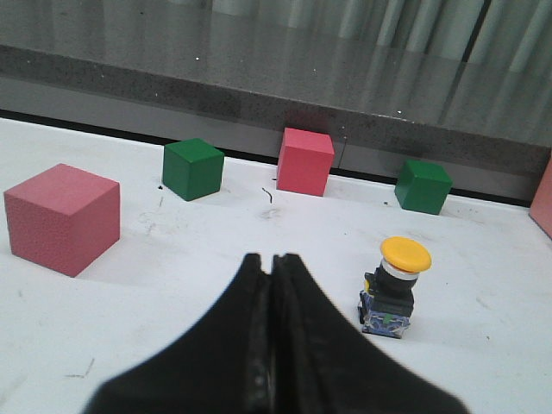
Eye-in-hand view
Question: To reach the pink cube seen at (62, 211), which way would the green cube seen at (192, 163) need to slide across the image, right or left?
Answer: left

Question: Is the width of the green cube seen at (192, 163) greater than 3 centimetres? (yes/no)
Answer: yes

